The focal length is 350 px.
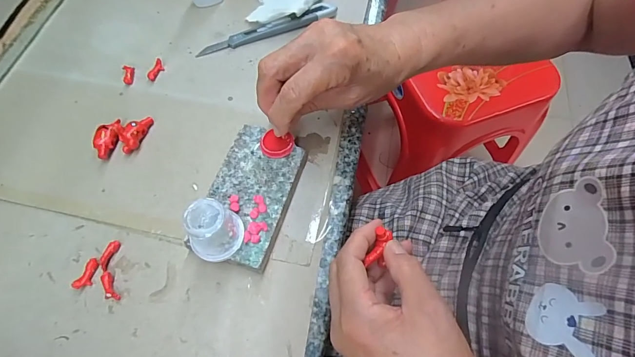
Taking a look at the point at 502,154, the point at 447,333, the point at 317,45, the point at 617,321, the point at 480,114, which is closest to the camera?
the point at 617,321

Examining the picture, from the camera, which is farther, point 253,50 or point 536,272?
point 253,50

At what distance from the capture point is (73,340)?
24.3 centimetres

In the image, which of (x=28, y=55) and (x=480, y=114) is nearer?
(x=28, y=55)

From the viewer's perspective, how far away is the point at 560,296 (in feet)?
0.617

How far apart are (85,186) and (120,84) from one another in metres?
0.108

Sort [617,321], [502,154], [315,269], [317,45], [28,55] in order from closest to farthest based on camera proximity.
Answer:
[617,321], [317,45], [315,269], [28,55], [502,154]

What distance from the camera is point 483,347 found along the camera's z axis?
267 millimetres

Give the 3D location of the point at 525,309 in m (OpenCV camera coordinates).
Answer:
(0.120, 0.076, 0.202)

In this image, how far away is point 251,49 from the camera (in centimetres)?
36.6

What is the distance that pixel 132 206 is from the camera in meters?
0.286

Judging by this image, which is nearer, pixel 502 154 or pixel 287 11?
pixel 287 11

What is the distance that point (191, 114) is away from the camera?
32.7 centimetres

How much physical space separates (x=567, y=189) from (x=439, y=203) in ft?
0.543

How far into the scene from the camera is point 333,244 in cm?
27.5

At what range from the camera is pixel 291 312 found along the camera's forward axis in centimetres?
25.2

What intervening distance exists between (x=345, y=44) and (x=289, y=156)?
0.098 m

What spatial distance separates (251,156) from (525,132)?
2.283 feet

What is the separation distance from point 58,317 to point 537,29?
44.8 centimetres

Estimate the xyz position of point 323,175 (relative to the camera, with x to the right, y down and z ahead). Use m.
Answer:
(0.005, -0.003, 0.300)

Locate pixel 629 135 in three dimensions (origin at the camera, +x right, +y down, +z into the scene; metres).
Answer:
(0.171, -0.023, 0.192)

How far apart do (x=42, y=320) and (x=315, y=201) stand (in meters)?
0.215

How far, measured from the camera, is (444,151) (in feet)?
2.294
